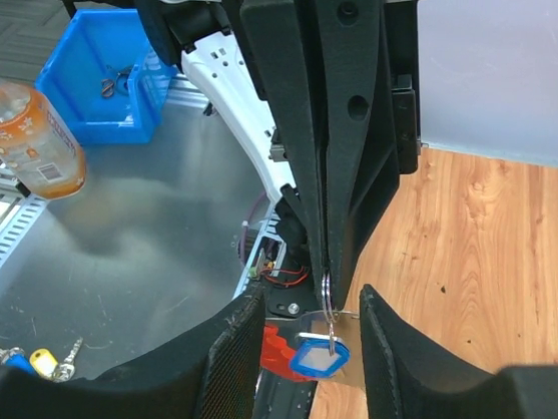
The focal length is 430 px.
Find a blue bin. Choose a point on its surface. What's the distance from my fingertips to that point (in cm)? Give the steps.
Where the fingertips would meet: pixel (311, 293), depth ≈ 14.9 cm
Blue bin: pixel (103, 44), depth ≈ 77.3 cm
Forward = object depth - fingertip depth = 77.3 - 14.9 = 62.4 cm
Right of the fingertips ≈ -40.1 cm
Down from the fingertips ≈ -36.7 cm
Straight-line distance = sqrt(forward^2 + right^2 + down^2) = sqrt(62.4^2 + (-40.1)^2 + (-36.7)^2) = 82.8 cm
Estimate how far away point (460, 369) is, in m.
0.075
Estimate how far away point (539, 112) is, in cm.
68.2
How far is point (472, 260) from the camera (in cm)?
58.9
